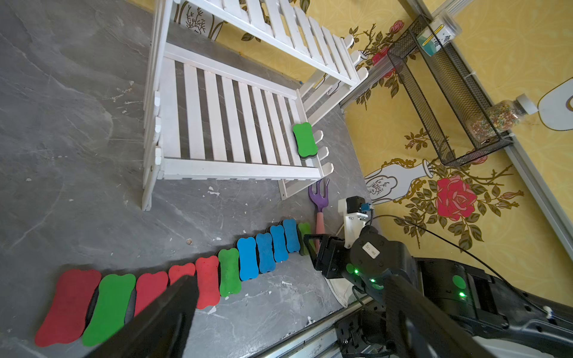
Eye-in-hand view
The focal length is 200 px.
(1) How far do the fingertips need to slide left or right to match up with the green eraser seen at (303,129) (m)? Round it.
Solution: right: 0.03
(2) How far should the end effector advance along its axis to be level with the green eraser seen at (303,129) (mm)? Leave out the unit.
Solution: 349
